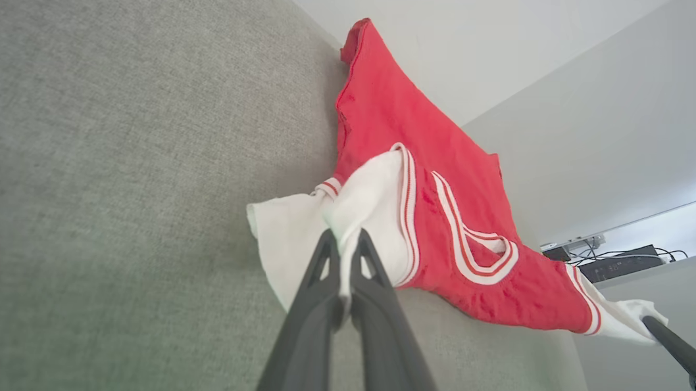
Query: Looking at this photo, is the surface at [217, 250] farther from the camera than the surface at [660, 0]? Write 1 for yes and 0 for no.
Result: 0
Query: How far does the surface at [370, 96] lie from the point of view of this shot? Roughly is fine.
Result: approximately 277 millimeters
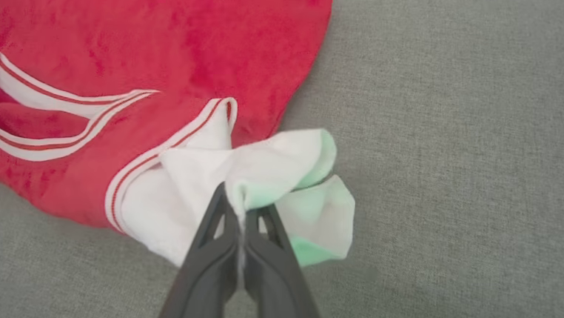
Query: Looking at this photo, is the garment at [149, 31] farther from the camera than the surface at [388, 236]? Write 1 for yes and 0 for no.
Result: 1
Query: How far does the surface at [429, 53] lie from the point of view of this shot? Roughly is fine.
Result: approximately 290 millimeters
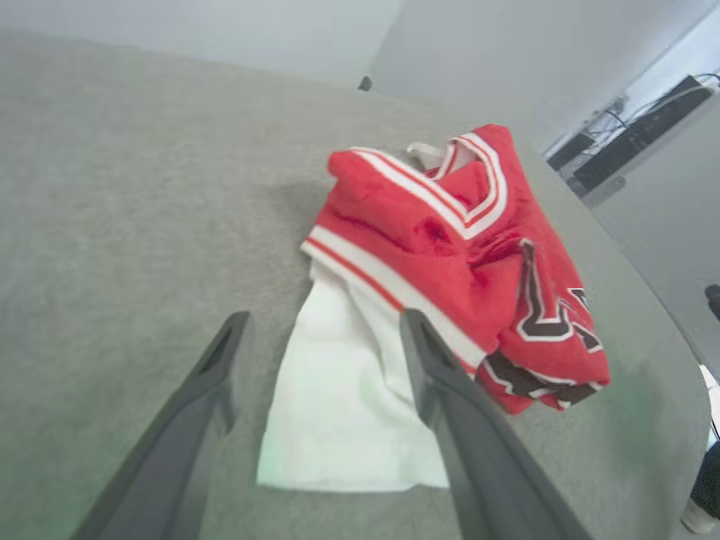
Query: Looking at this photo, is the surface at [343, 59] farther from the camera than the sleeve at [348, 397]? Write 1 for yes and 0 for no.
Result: 1
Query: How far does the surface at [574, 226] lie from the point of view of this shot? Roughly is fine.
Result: approximately 514 millimeters
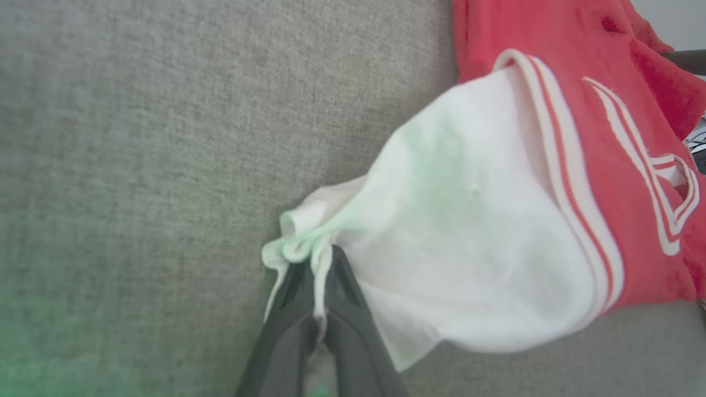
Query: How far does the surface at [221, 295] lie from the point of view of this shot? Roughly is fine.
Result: approximately 68 millimeters
